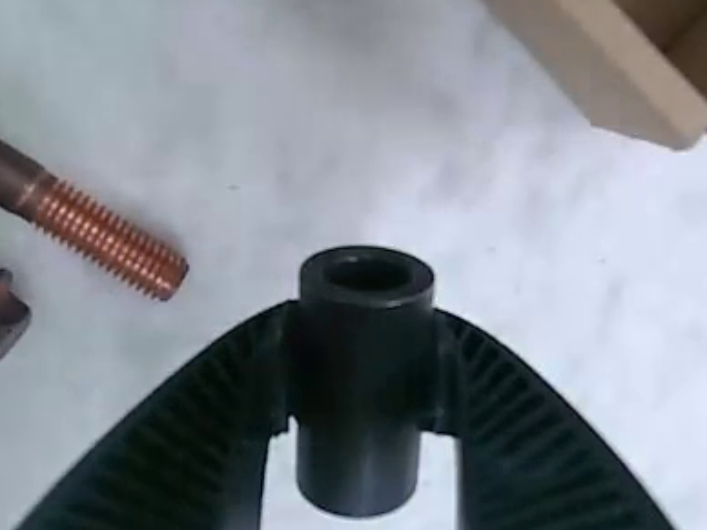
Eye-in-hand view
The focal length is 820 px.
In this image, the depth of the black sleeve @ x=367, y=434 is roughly 0.115m.
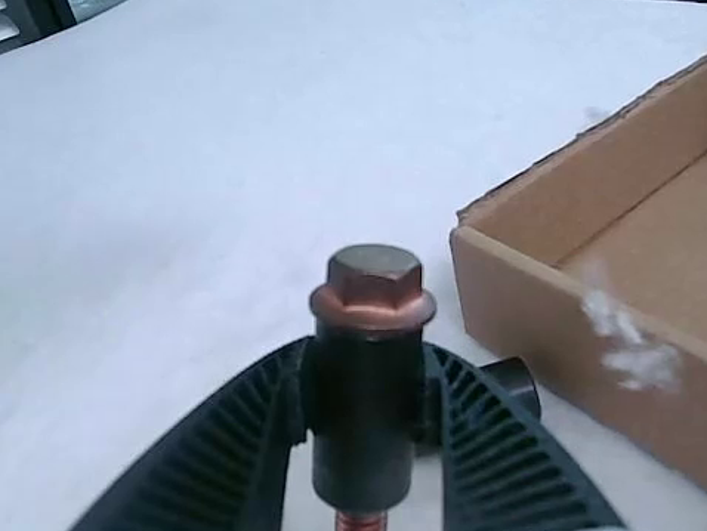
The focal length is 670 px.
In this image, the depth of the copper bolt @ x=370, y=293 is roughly 0.107m.
